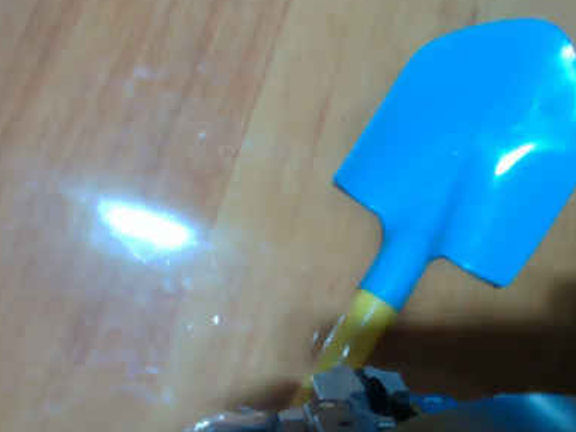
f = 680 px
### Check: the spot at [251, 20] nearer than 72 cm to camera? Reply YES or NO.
YES.

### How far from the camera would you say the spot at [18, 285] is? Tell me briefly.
Depth: 31.6 cm.

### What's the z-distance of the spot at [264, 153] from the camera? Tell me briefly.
Somewhere near 33.5 cm.

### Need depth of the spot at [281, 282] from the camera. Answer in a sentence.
I'd say 32.9 cm.

